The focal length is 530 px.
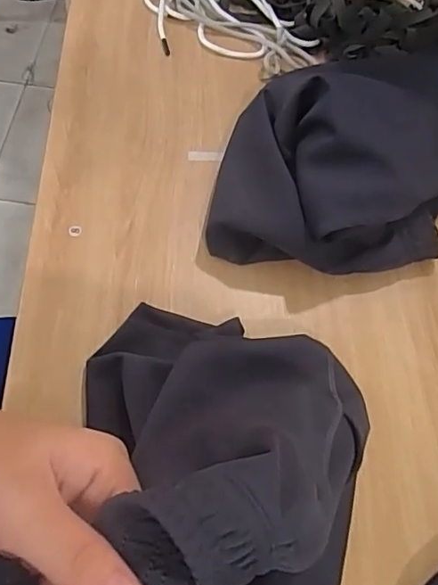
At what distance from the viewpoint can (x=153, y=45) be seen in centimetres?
58.6

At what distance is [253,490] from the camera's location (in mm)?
230

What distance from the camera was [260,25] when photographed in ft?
1.961

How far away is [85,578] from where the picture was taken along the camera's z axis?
197 millimetres

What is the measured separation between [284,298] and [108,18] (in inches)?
15.74

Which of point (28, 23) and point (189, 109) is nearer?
point (189, 109)

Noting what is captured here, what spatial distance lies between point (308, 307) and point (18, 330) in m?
0.245

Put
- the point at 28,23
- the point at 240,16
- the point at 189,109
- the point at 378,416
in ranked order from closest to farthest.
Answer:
the point at 378,416
the point at 189,109
the point at 240,16
the point at 28,23

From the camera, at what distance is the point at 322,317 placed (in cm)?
47.4

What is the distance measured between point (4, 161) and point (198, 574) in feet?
4.481

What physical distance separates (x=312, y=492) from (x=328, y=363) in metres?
0.158

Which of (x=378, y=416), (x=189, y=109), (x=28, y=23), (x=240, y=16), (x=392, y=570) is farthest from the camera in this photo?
(x=28, y=23)

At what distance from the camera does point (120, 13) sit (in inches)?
23.46

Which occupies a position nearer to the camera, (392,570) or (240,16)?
(392,570)

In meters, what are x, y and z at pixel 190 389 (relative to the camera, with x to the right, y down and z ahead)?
(-0.021, 0.062, 0.387)

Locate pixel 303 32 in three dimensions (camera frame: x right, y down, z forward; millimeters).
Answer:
(100, -310, 593)

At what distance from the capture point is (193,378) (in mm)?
393

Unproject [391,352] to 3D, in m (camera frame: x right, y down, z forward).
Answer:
(0.145, 0.045, 0.472)

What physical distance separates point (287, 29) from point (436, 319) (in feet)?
1.200

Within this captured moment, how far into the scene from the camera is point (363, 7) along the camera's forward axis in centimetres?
58.5

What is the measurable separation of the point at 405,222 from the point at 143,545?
0.356 m

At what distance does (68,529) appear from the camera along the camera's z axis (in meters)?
0.203

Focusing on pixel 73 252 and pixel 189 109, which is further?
pixel 189 109
